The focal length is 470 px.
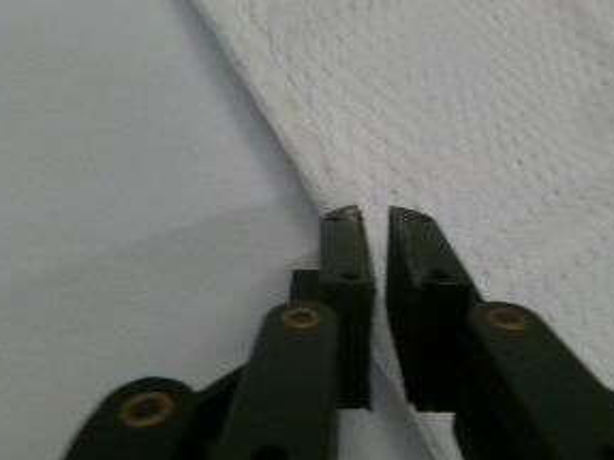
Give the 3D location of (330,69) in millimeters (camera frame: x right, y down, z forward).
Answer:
(7, -44, 130)

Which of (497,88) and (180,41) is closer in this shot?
(180,41)

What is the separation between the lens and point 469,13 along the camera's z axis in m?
0.163

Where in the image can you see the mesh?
(570,144)

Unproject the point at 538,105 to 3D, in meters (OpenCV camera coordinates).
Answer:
(0.081, -0.043, 0.159)

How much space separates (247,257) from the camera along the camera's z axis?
0.113 m

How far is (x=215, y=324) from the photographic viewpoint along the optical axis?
0.106 metres

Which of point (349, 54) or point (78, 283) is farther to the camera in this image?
point (349, 54)

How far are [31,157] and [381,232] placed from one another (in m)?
0.083

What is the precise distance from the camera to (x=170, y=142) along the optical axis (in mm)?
118

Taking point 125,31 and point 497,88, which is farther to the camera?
point 497,88

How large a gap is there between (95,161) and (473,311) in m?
0.090

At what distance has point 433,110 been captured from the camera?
0.139 m

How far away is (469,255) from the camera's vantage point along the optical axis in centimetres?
12.0

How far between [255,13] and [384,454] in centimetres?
11.8

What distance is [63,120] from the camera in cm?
11.3

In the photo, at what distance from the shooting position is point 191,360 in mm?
102
